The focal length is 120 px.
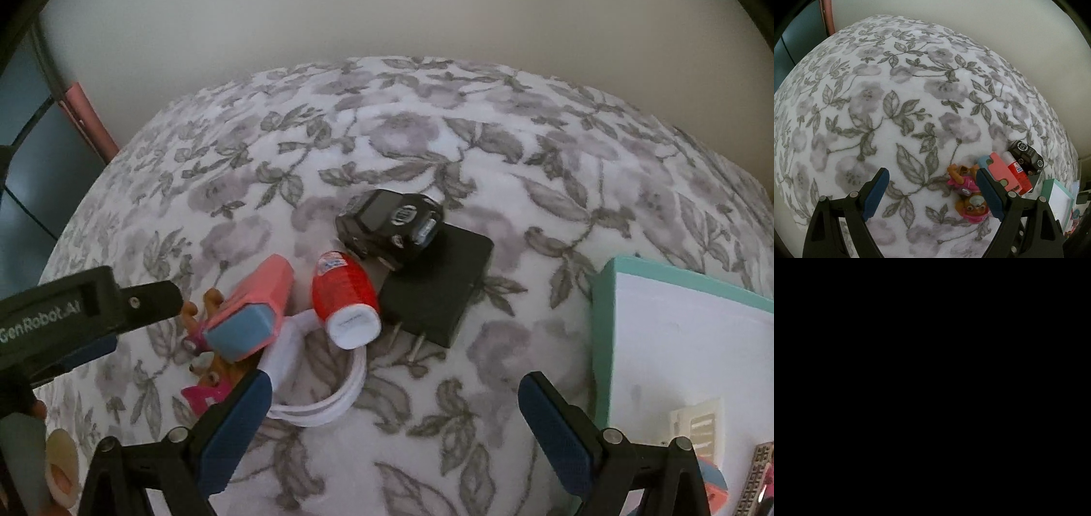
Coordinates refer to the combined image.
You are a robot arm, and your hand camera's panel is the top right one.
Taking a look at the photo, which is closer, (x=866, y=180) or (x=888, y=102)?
(x=866, y=180)

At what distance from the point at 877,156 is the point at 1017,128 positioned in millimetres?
252

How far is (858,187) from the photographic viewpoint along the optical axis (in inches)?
5.07

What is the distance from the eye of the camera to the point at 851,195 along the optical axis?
2.54 inches

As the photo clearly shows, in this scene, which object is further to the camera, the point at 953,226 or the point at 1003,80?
the point at 1003,80

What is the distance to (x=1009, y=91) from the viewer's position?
0.757ft

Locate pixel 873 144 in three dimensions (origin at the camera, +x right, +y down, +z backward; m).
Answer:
(-0.079, 0.011, -0.150)

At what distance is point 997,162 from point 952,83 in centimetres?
14.5

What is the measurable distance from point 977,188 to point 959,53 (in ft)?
0.969

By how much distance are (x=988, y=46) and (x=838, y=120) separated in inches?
18.78

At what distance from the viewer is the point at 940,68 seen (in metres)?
0.216

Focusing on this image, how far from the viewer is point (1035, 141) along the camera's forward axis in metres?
0.201

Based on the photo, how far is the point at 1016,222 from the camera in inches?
1.63

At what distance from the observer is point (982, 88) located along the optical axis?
0.216m

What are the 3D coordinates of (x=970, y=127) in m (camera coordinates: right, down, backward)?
(0.060, -0.014, -0.183)

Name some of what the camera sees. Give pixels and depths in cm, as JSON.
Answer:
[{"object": "black toy car", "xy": [1026, 158], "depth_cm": 14.4}, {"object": "floral blanket", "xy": [912, 95], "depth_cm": 18.0}, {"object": "white cap", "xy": [1008, 157], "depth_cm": 16.4}]

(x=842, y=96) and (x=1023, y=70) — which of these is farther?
(x=1023, y=70)

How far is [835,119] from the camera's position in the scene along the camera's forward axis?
0.492 feet
